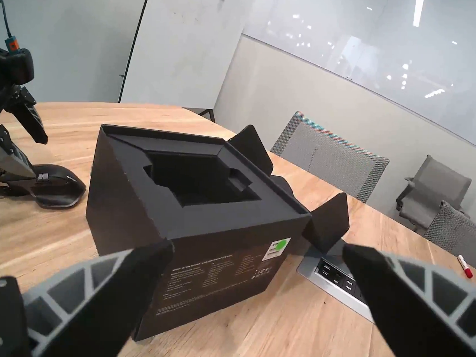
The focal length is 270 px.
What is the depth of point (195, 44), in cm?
237.2
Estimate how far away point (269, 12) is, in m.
2.759
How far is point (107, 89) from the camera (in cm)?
216.4
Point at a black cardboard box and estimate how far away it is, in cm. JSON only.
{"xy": [182, 188], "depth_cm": 42.9}
